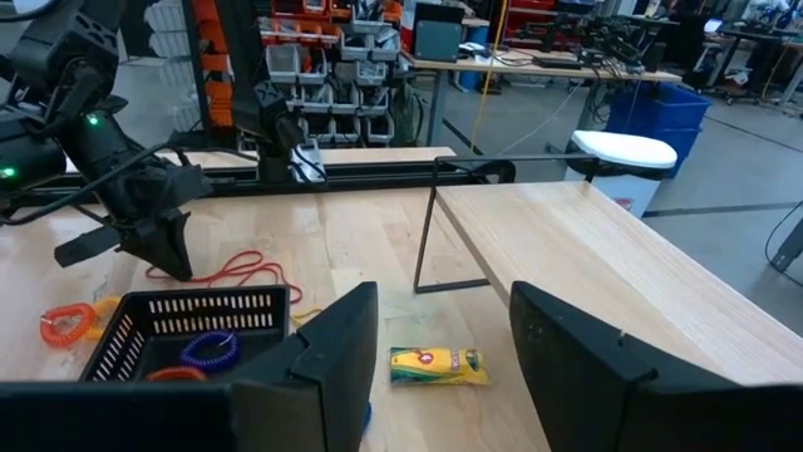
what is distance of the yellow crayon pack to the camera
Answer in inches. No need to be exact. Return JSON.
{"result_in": 16}

